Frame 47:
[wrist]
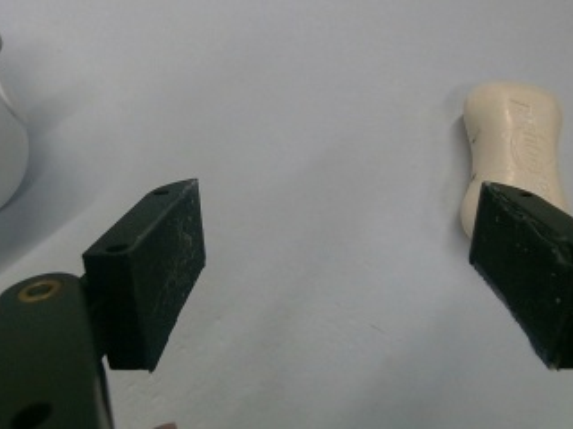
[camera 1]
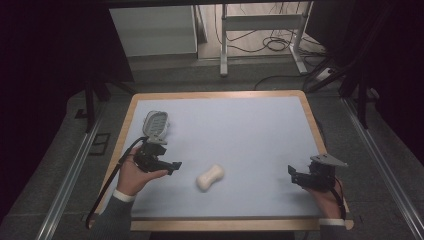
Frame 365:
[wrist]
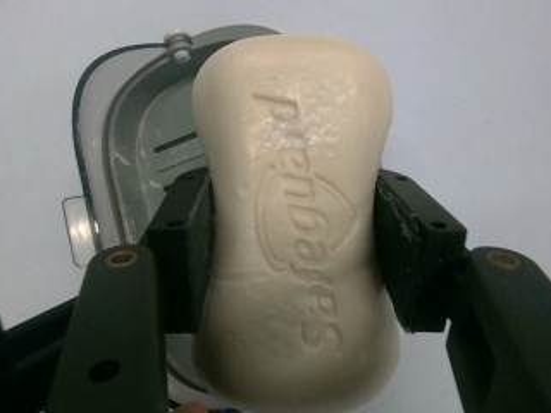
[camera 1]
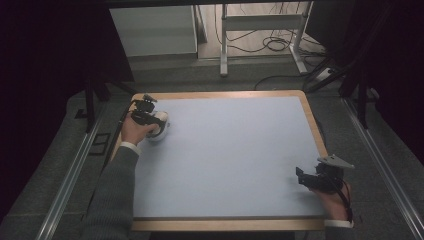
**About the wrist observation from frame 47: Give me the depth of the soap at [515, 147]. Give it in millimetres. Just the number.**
179

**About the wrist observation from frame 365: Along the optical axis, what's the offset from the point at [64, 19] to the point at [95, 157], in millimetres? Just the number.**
-48

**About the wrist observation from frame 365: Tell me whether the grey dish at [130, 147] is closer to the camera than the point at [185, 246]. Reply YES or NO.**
NO

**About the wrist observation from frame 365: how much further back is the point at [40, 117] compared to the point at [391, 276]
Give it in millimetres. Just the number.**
80

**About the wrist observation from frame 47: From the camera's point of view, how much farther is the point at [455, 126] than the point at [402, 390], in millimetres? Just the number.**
45

